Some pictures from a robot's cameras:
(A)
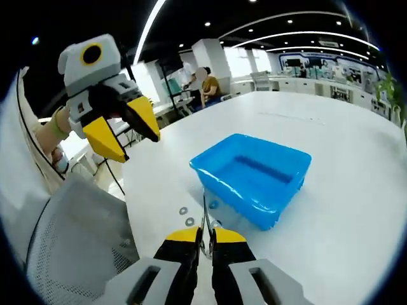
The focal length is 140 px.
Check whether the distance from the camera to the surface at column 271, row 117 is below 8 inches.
No
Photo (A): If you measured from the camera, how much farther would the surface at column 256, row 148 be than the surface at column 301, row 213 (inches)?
3.6
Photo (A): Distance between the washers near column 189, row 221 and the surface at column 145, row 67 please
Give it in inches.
182.1
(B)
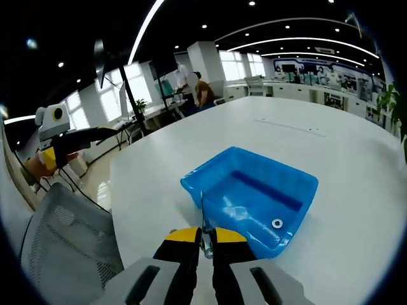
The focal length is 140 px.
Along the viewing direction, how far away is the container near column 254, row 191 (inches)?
8.2
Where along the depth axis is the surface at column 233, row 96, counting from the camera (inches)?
116.5
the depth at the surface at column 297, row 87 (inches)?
63.7
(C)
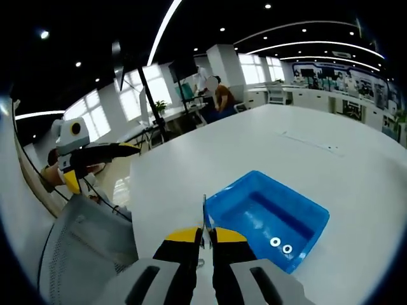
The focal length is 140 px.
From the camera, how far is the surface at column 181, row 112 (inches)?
77.7
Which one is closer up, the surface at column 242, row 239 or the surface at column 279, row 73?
surface at column 242, row 239
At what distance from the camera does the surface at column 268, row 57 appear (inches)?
160.2
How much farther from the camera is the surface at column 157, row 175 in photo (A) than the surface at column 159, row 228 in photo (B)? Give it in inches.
5.4
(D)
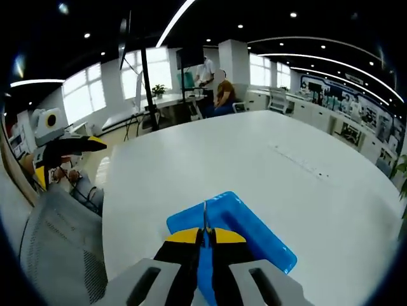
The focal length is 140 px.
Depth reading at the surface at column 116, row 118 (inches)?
26.7
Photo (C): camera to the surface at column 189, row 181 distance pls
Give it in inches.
14.1
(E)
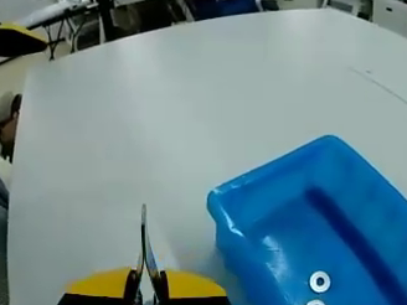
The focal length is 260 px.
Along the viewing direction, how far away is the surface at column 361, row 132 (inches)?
11.1
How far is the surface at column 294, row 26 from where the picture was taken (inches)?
24.8
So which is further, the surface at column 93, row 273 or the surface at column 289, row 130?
surface at column 289, row 130
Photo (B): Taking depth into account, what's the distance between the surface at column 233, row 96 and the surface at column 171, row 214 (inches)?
130.3
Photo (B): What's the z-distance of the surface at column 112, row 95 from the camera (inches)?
112.8
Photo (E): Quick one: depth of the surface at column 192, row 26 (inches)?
25.3
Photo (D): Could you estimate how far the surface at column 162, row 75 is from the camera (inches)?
129.4
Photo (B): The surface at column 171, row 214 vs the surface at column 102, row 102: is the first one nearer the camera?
Yes
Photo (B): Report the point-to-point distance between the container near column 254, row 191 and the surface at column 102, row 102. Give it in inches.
171.5
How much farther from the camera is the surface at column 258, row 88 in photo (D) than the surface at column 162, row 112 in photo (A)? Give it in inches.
87.4
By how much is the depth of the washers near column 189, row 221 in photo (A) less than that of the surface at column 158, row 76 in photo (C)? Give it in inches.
125.9
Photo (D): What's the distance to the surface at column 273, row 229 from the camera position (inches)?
8.0
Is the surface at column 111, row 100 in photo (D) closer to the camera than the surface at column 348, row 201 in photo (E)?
No
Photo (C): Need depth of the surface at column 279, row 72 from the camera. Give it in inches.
179.1
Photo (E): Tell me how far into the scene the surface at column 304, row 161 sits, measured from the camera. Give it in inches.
7.4
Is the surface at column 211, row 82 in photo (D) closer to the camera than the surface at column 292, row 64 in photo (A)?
Yes
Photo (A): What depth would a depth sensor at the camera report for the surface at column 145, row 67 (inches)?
123.5
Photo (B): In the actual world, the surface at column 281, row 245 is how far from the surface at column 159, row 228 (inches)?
7.0
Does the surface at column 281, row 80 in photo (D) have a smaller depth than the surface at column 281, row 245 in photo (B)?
No
